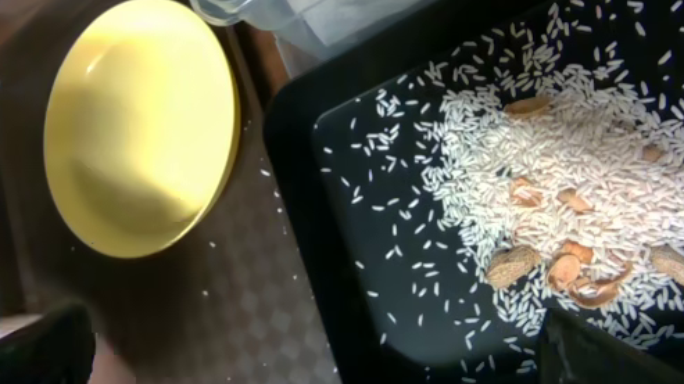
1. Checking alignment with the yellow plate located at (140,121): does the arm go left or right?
Left
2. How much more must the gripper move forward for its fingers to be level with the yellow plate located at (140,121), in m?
0.247 metres
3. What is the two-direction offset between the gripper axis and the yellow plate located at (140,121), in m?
Left: 0.126 metres / down: 0.026 metres
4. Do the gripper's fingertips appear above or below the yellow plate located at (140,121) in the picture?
Below
